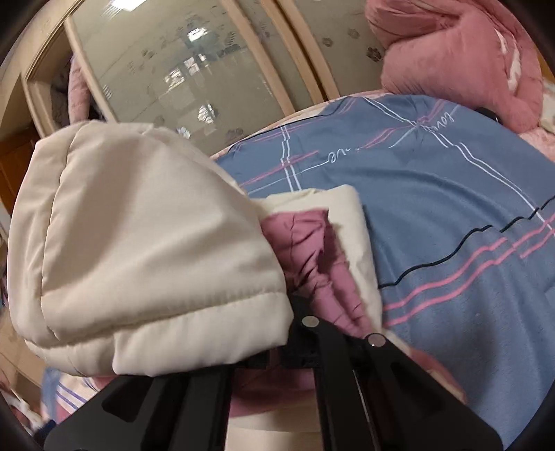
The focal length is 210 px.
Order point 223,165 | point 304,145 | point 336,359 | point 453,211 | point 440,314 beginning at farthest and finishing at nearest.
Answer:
point 223,165 > point 304,145 > point 453,211 > point 440,314 > point 336,359

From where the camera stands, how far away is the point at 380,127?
0.403 meters

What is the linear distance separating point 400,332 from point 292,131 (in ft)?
1.998

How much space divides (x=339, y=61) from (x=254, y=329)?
1.040m

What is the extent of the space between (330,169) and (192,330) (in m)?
0.333

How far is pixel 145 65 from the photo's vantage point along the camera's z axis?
0.631 meters

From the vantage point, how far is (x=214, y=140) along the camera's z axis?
0.907 m

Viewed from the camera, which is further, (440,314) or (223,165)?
(223,165)

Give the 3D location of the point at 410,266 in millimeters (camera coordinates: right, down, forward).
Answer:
(120, 35, 158)

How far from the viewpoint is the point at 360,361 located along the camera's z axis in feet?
0.218

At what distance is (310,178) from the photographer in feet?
1.144

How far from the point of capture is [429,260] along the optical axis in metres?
0.150

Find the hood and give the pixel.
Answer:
[146,243]

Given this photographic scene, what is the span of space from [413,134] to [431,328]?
1.160ft

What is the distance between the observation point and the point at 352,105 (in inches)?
22.84

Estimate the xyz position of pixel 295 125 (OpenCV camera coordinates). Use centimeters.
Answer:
(7.2, -33.8, 65.4)

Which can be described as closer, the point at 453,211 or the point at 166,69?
the point at 453,211

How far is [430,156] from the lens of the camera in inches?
9.59
